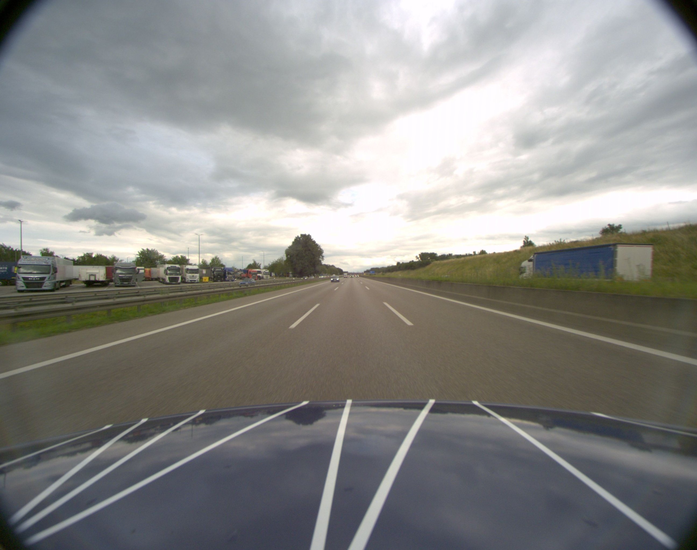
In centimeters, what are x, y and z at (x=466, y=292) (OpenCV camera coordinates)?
(622, 78, 1302)

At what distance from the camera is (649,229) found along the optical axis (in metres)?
37.2

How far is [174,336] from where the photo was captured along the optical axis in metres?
7.10

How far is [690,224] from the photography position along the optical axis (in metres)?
32.8

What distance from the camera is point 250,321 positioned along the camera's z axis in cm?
924

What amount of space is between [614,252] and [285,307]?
2343 cm

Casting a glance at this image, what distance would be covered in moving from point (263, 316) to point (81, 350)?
204 inches

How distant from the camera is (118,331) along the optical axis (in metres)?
8.04

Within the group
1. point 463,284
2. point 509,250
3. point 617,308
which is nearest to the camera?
point 617,308

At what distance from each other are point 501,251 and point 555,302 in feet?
258

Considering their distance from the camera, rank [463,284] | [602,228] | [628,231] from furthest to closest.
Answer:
[602,228], [628,231], [463,284]

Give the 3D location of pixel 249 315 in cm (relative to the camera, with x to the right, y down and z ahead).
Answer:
(-427, 164, 1046)

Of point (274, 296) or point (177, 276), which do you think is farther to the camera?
point (177, 276)

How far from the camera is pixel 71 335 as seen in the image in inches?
300

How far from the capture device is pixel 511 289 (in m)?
9.99

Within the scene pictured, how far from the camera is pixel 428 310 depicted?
10.6m

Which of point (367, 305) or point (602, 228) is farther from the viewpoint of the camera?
point (602, 228)

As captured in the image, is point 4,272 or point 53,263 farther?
point 4,272

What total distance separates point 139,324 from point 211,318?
2.38m

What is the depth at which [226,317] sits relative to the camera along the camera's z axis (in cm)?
1032

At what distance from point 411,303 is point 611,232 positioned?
6412 centimetres

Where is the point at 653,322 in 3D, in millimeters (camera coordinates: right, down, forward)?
(6112, 909, 4933)

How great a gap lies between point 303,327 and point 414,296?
36.1 ft
